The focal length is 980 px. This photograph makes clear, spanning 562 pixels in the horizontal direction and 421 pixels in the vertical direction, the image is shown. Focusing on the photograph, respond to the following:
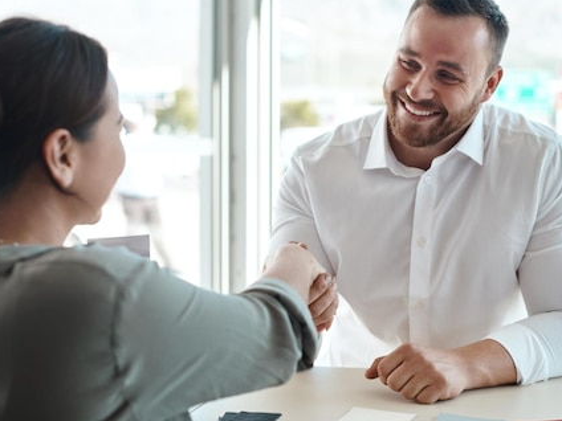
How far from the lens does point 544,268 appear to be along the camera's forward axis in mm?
2396

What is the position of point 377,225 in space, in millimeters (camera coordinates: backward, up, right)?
(-2628, -41, 257)

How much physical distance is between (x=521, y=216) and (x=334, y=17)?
211cm

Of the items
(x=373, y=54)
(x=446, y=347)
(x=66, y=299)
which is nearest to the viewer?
(x=66, y=299)

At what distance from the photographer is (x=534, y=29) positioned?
4.00 m

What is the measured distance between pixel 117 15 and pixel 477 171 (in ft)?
7.17

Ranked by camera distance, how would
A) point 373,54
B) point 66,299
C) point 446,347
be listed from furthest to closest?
1. point 373,54
2. point 446,347
3. point 66,299

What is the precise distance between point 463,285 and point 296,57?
211 centimetres

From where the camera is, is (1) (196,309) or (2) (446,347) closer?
(1) (196,309)

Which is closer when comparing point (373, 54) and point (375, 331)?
point (375, 331)

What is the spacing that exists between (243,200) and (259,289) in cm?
305

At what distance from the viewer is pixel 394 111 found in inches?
103

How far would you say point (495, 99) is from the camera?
4.10m

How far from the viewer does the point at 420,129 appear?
8.44ft

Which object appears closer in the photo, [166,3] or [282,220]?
[282,220]

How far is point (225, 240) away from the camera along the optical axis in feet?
14.5

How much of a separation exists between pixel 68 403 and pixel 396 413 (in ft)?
2.80

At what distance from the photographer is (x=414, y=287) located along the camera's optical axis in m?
2.55

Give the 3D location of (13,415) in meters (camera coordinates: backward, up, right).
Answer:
(-1.17, -0.24, -0.32)

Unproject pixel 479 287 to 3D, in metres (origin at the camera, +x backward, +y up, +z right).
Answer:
(-2.53, -0.20, 0.51)

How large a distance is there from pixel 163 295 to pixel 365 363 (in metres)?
1.58

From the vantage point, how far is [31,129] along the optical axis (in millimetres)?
1242

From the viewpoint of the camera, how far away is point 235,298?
1254 mm
